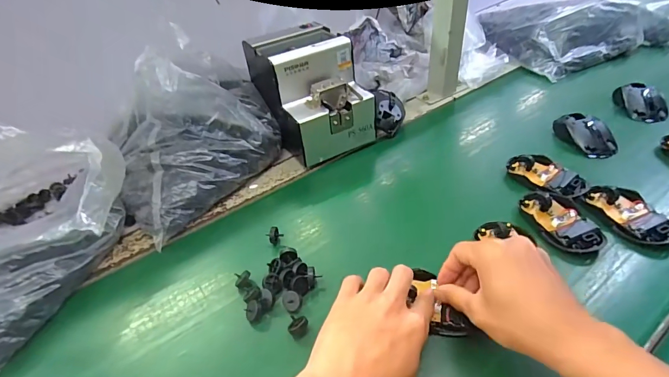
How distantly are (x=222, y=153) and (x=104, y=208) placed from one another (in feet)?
0.50

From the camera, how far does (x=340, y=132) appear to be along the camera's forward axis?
541 millimetres

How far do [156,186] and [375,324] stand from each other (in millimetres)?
334

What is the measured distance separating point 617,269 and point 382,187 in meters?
0.31

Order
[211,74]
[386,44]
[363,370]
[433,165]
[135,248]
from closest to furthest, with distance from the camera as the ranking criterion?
[363,370] → [135,248] → [211,74] → [433,165] → [386,44]

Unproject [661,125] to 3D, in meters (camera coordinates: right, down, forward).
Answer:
(0.495, -0.096, 0.565)

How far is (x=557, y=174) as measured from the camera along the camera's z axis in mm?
476

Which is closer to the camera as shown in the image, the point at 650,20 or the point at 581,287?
the point at 581,287

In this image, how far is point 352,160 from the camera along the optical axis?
1.906 feet

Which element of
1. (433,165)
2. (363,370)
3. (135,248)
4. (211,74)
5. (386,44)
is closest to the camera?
(363,370)

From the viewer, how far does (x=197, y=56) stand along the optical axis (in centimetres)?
51.4

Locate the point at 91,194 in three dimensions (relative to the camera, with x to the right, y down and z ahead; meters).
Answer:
(-0.260, 0.006, 0.399)

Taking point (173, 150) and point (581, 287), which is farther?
point (173, 150)

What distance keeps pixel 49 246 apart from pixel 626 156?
0.73 meters

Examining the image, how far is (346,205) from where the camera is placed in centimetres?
56.4

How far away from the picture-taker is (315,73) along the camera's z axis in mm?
539

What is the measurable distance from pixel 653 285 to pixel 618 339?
177 millimetres

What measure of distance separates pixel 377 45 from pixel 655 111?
1.500 ft

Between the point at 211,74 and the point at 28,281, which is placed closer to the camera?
the point at 28,281

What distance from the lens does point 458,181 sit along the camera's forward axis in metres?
0.59

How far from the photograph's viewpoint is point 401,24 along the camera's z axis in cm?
81.2

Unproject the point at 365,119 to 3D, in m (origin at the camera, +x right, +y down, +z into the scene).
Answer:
(0.045, -0.102, 0.551)

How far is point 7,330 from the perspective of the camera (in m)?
0.36
